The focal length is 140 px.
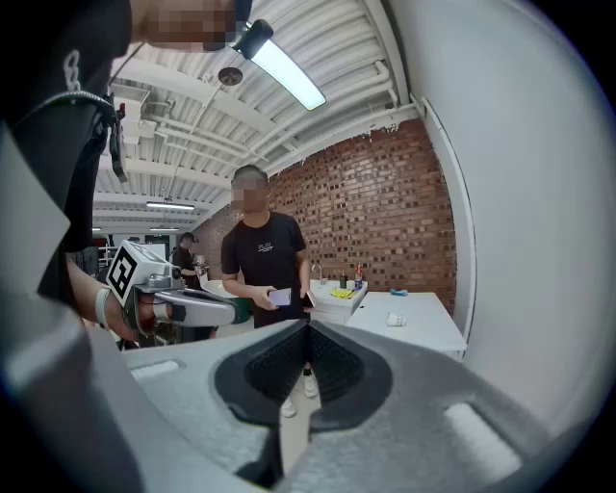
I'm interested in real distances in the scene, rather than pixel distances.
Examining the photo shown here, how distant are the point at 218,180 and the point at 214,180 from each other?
107 mm

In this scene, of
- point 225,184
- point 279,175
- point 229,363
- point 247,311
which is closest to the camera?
point 229,363

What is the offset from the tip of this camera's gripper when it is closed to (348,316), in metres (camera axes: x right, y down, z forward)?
(0.312, 0.489, 0.931)

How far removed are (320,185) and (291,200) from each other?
482mm

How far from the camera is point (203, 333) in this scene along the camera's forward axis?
0.543ft

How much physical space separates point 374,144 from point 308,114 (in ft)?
2.800

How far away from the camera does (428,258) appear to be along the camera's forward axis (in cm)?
108.9

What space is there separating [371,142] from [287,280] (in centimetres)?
168.7

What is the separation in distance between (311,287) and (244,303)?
1445mm

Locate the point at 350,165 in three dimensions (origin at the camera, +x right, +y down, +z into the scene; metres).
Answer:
(0.473, -0.917, 1.506)

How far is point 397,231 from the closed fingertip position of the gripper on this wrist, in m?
1.431

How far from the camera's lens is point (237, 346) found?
0.211 ft

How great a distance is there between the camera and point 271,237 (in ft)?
2.117

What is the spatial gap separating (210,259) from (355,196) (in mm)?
4115

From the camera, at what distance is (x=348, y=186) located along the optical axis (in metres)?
1.526

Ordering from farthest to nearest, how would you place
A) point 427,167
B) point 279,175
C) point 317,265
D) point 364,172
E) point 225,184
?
point 225,184 → point 279,175 → point 317,265 → point 364,172 → point 427,167

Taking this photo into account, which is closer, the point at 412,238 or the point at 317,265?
the point at 412,238

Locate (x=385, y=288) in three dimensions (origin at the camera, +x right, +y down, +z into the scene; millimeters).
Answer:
(749, 419, 1311)

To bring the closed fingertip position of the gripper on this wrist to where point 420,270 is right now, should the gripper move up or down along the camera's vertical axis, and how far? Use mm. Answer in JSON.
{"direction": "down", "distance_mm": 168}

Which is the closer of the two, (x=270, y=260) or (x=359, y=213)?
(x=270, y=260)

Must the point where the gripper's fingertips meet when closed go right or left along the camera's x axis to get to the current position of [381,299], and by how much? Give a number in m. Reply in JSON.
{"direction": "right", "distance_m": 0.585}

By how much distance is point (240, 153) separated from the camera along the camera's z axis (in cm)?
182.9

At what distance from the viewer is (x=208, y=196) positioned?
11.542 feet

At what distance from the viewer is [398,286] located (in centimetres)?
123.7

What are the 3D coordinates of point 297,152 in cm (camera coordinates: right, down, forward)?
(-15.4, -127.6, 180.1)

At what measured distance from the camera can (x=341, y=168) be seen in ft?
5.163

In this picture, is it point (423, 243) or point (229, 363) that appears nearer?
point (229, 363)
